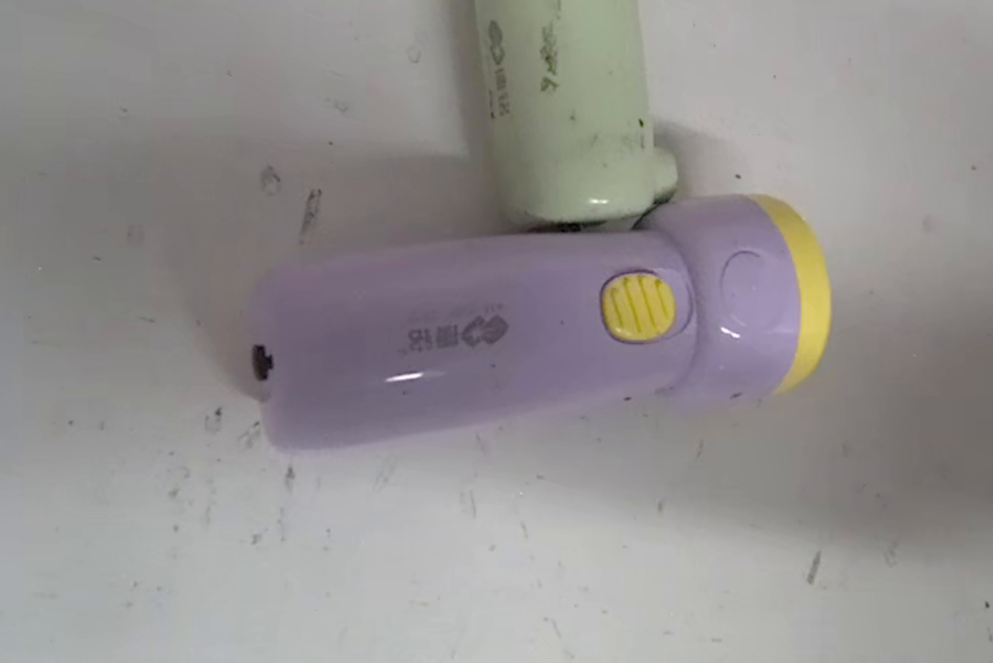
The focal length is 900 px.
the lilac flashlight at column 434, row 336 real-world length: 4.7 in
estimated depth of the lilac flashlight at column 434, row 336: 6.5 in
